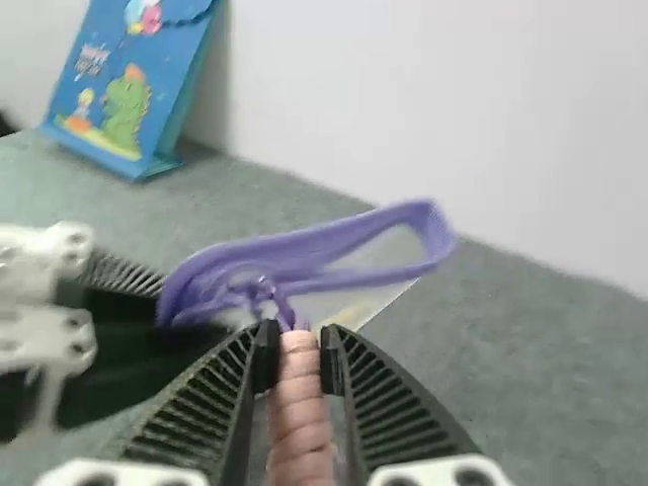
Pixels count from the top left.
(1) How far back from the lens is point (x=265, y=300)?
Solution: 183 mm.
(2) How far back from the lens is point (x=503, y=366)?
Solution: 398 mm.
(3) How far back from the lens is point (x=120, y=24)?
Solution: 600 mm.
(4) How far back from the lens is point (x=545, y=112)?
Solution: 465 mm.
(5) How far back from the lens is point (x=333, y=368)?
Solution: 118 mm.
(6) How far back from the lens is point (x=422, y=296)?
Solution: 461 mm.
